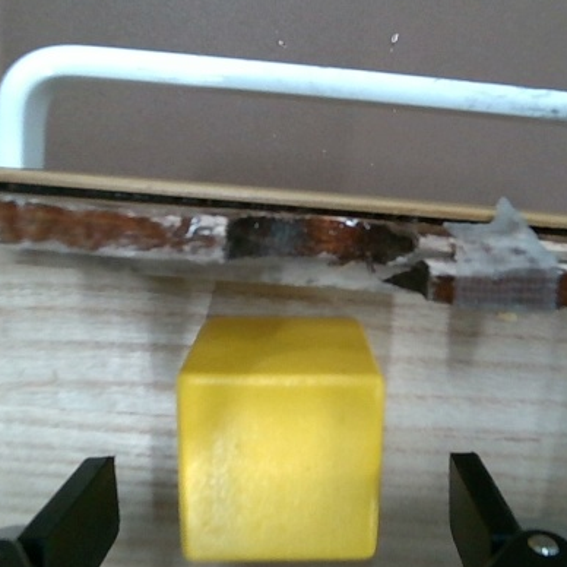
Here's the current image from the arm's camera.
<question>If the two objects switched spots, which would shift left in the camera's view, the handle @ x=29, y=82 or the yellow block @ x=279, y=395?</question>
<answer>The yellow block</answer>
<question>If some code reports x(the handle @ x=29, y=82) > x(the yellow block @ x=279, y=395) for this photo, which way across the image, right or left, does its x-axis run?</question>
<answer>Left</answer>
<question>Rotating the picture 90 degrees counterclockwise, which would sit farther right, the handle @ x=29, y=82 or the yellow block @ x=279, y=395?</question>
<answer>The yellow block</answer>
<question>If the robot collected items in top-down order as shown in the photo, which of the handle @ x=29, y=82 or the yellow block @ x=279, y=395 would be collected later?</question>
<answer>The yellow block</answer>
